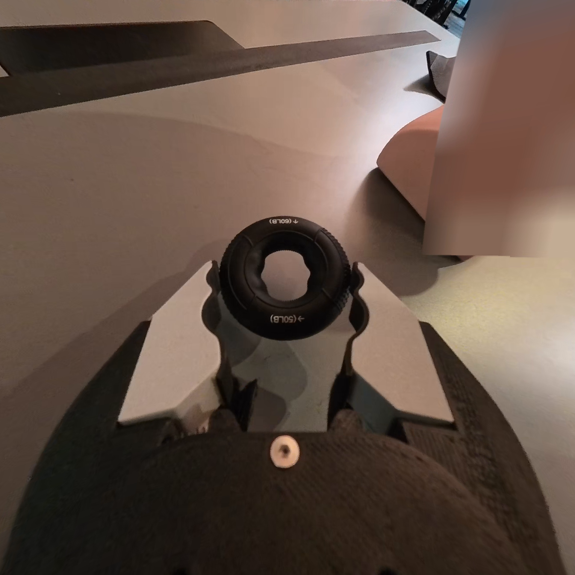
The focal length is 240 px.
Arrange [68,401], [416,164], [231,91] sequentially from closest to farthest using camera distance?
1. [68,401]
2. [416,164]
3. [231,91]

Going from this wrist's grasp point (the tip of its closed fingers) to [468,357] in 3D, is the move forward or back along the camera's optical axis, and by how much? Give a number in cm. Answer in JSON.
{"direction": "forward", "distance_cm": 3.9}

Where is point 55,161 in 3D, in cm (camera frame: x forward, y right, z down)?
(17.7, -17.0, -9.3)

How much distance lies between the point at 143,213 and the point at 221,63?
246 mm

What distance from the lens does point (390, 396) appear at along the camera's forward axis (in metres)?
0.065

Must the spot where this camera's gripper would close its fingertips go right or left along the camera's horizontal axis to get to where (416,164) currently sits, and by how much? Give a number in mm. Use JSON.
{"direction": "right", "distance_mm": 122}

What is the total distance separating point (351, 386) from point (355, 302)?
0.135 ft

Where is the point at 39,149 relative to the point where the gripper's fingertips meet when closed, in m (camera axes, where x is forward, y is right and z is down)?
(0.026, -0.183, -0.087)

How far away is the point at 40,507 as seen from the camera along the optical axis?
0.045 meters

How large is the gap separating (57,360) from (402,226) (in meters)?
0.281

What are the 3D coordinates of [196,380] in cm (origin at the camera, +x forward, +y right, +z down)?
(6.8, -2.6, 2.6)

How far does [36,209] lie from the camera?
158 millimetres

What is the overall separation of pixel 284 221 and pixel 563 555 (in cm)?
26.1

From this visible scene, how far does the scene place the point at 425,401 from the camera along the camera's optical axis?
64 millimetres

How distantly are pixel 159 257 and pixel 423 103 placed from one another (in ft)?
1.545

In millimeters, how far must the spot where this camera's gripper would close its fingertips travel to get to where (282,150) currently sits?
159

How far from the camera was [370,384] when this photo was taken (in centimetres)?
6.8

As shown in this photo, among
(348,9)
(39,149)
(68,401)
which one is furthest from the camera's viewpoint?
(348,9)

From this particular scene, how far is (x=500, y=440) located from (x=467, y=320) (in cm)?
18.7

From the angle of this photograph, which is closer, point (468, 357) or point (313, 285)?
point (313, 285)

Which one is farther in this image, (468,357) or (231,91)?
(231,91)

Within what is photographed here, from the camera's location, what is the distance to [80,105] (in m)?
0.207

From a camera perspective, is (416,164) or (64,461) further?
(416,164)

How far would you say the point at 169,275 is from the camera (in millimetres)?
161

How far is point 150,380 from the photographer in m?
0.068

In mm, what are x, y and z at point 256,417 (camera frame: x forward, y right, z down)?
(137, -18, 74)

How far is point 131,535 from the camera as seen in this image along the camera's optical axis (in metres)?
0.040
